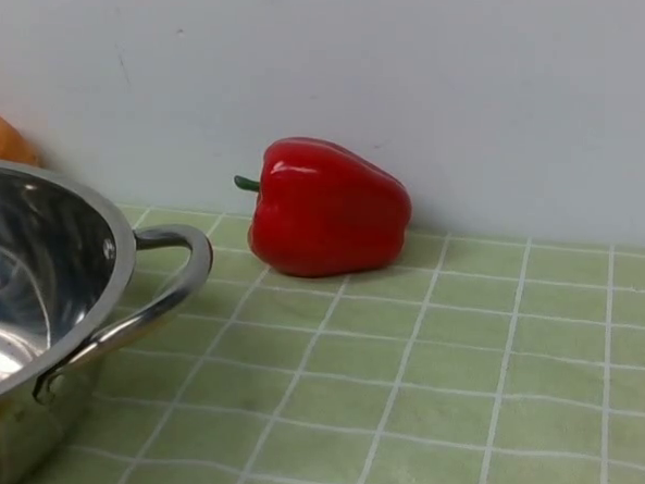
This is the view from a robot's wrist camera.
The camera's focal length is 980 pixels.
Side to side, the width of the red bell pepper is about 8.3 cm.
The red bell pepper sits 51.0 cm from the camera.
